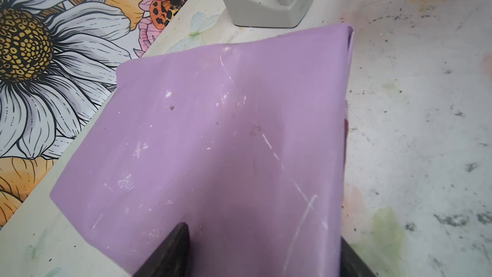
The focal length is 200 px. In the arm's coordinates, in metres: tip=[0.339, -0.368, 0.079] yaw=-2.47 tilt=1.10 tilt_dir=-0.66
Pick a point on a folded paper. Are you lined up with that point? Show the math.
Folded paper: pixel (224, 151)
Where the gripper would land if lowered vertically: (253, 237)
Offset right in the image ≈ -0.011 m
Offset up in the image ≈ 0.038 m
Image right, in the arm's axes = (cos(yaw), sin(yaw)) = (cos(-2.47), sin(-2.47)) = (-0.783, -0.622)
Image up, in the arm's axes = (-sin(yaw), cos(yaw)) = (0.622, -0.783)
Move = offset right * image right + offset up * image up = -0.011 * (-0.783, -0.622) + 0.038 * (0.622, -0.783) = (0.032, -0.023) m
Target = tip + move = (0.339, -0.368) + (0.032, -0.023) = (0.371, -0.391) m
Length of the move = sqrt(0.032^2 + (-0.023)^2) = 0.039 m
Lined up (within 0.02 m)? 0.039 >= 0.02, so no
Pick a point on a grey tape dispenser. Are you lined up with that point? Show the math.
Grey tape dispenser: pixel (266, 3)
Where the gripper would land if lowered vertically: (253, 237)
Offset right in the image ≈ 0.006 m
Offset up in the image ≈ 0.238 m
Image right, in the arm's axes = (cos(yaw), sin(yaw)) = (cos(-2.47), sin(-2.47)) = (-0.783, -0.622)
Image up, in the arm's axes = (-sin(yaw), cos(yaw)) = (0.622, -0.783)
Move = offset right * image right + offset up * image up = 0.006 * (-0.783, -0.622) + 0.238 * (0.622, -0.783) = (0.143, -0.190) m
Target = tip + move = (0.339, -0.368) + (0.143, -0.190) = (0.482, -0.558) m
Length of the move = sqrt(0.143^2 + (-0.190)^2) = 0.238 m
Lined up (within 0.02 m)? 0.238 >= 0.02, so no
